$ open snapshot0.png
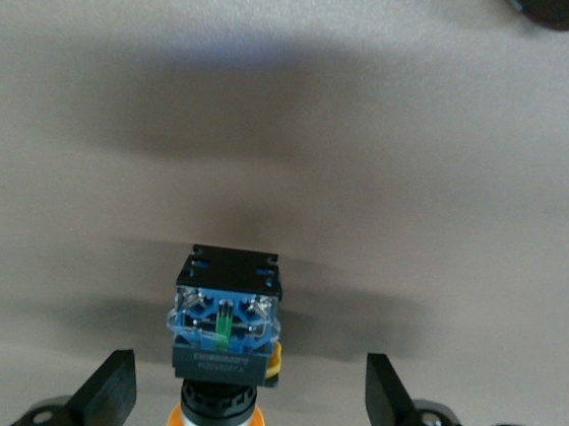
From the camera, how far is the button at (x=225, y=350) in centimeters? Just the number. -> 13.1
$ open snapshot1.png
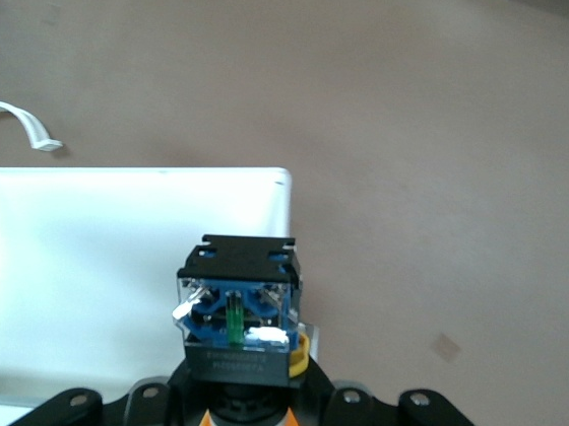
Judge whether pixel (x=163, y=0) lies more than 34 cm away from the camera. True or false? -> True.
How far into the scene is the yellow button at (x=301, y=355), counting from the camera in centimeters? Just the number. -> 13.0
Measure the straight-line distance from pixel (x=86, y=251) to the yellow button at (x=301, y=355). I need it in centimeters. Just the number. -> 24.9
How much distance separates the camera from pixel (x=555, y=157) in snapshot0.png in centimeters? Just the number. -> 13.6
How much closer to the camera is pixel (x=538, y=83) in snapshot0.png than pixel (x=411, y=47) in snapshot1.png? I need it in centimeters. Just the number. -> 36.8
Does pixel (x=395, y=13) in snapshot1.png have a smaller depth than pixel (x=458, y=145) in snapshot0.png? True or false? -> False.
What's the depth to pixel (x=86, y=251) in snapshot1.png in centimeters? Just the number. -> 31.5
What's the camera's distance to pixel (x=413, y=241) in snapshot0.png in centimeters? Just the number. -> 14.8
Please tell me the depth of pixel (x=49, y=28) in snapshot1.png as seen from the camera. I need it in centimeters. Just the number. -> 56.5
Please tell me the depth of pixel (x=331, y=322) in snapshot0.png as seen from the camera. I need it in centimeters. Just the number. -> 16.1
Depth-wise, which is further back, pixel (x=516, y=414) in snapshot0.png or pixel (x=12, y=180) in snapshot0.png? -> pixel (x=516, y=414) in snapshot0.png
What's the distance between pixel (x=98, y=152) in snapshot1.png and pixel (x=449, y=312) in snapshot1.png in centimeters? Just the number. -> 50.6
